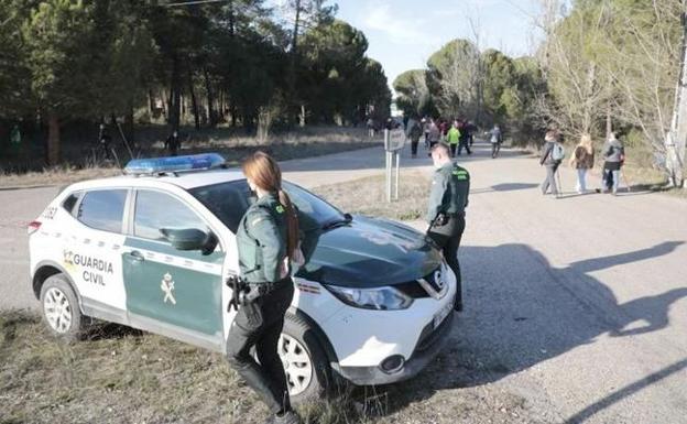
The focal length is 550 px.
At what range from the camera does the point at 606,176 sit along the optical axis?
14023 millimetres

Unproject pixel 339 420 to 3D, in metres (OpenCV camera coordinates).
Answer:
(-0.03, 1.38, 3.68)

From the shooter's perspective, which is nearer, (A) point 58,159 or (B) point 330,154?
(A) point 58,159

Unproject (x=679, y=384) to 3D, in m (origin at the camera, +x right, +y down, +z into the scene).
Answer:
(2.56, 1.32, 4.22)

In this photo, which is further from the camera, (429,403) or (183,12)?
(183,12)

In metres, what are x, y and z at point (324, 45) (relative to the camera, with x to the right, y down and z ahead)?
(-1.89, -16.29, 54.38)

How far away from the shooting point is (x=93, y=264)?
480 centimetres

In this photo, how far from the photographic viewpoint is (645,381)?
4281mm

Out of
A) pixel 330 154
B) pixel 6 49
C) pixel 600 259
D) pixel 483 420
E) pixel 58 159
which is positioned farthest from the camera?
pixel 330 154

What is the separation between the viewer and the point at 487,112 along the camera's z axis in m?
45.2

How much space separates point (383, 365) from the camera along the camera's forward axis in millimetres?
3725

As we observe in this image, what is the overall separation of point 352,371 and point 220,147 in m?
28.2

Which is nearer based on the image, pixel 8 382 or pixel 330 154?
pixel 8 382

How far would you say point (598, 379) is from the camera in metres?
4.30

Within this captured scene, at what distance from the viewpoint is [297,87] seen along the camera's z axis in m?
56.0

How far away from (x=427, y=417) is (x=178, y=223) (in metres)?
2.37

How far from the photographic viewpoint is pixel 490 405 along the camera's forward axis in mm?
3895

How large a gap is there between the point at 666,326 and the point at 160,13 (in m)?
33.0

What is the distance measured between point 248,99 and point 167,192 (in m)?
40.1

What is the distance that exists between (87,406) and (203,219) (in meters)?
1.57

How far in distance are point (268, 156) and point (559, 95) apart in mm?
24383

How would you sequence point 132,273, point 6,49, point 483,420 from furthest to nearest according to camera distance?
1. point 6,49
2. point 132,273
3. point 483,420

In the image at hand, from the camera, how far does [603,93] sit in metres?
21.8
